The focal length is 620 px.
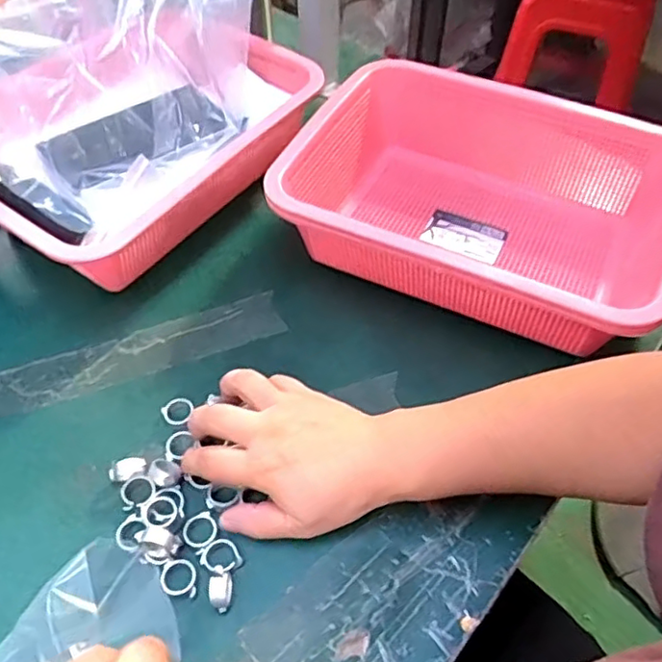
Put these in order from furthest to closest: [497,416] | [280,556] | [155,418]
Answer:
[155,418]
[280,556]
[497,416]

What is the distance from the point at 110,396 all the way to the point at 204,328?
3.44 inches

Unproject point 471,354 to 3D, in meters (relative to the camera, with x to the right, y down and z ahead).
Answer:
(0.110, 0.019, 0.487)

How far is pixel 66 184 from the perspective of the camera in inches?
20.47

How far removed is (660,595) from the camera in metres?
0.324

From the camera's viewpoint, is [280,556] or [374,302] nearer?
[280,556]

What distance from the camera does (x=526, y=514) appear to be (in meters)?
0.400

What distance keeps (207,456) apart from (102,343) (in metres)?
0.163

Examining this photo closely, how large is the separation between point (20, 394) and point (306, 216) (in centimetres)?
24.7

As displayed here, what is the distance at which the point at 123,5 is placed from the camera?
0.563 m

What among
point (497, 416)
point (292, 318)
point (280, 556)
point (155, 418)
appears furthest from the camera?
point (292, 318)

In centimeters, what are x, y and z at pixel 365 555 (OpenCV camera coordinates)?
(2.2, 14.1, 38.8)

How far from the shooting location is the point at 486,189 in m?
0.602

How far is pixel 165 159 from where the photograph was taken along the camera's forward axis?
1.814 feet

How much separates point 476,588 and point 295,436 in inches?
5.70

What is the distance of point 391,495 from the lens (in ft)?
1.223

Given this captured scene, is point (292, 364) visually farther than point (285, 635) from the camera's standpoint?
Yes

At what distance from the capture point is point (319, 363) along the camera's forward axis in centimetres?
47.9

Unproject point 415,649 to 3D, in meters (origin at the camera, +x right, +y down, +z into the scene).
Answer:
(0.049, 0.184, 0.354)

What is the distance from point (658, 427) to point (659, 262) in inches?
6.39

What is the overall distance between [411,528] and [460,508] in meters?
0.036

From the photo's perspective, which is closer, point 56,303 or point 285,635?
point 285,635

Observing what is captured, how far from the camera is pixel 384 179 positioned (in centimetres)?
59.1
